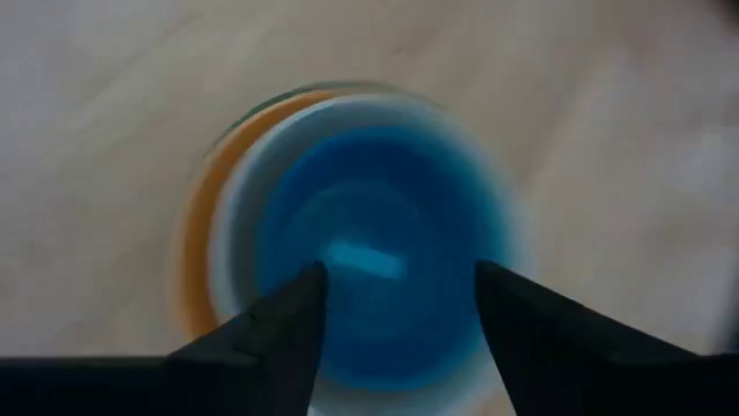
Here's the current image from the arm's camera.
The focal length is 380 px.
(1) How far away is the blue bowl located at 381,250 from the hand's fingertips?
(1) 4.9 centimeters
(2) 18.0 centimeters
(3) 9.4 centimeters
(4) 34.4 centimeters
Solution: 3
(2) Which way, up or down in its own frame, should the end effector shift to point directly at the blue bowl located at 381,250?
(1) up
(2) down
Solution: 2
